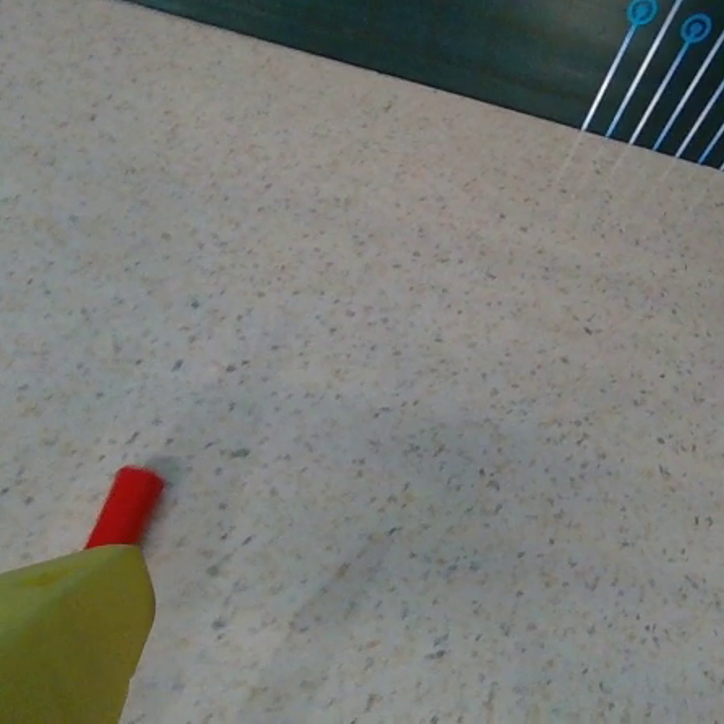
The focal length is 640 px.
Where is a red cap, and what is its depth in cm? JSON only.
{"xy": [125, 506], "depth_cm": 20.6}
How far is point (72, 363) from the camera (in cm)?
24.3
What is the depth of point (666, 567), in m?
0.26
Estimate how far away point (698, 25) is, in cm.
38.6
